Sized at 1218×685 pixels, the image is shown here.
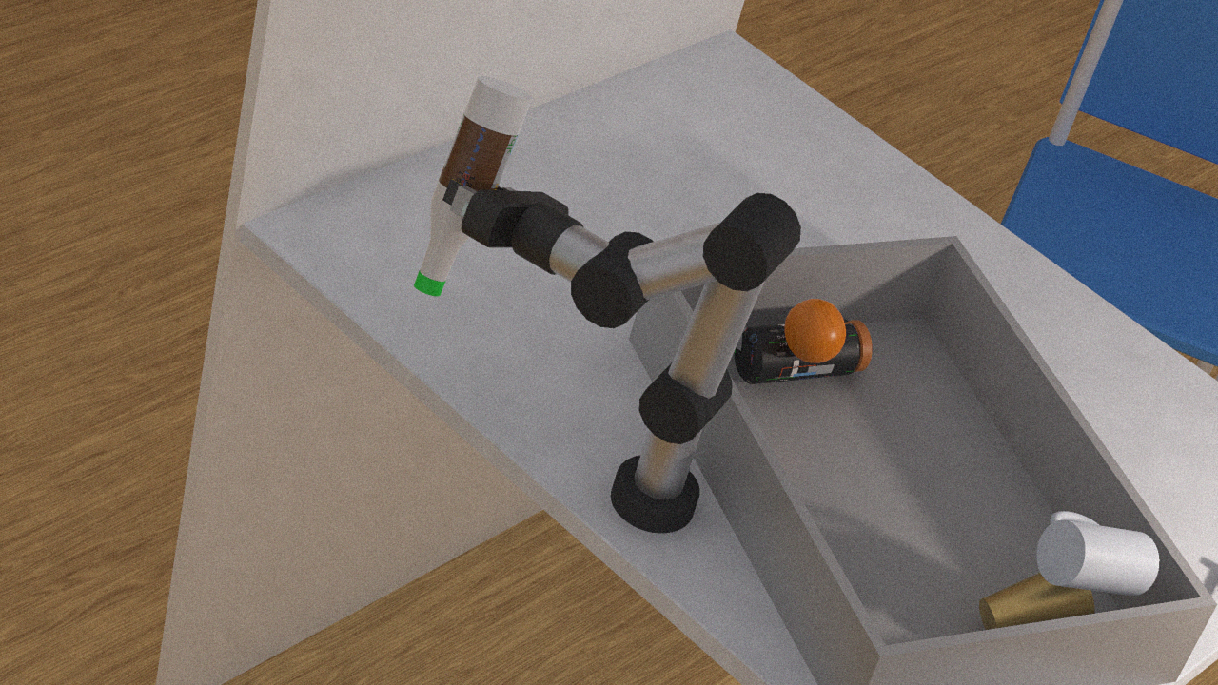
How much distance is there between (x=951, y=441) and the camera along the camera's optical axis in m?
2.865

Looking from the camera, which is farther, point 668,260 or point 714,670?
point 714,670

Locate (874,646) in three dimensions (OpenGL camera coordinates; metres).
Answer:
(0.257, -0.294, -2.420)

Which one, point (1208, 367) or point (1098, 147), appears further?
point (1098, 147)

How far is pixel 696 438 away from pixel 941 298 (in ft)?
1.714

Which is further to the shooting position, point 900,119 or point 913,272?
point 900,119

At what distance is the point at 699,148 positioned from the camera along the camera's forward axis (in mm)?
3205

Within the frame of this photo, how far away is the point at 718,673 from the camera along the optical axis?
12.218 feet

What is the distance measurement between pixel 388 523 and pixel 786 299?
0.894 meters

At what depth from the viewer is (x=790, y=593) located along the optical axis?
2571 millimetres

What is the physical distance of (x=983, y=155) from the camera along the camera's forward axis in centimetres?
493.7

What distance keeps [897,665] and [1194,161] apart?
9.482ft

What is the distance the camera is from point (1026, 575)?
107.12 inches

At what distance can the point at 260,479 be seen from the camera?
3.254 meters

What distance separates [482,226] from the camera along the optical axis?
2501 mm

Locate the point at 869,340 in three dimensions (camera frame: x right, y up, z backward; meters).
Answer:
(0.300, 0.003, -2.881)

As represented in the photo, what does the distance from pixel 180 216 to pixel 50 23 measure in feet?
1.920
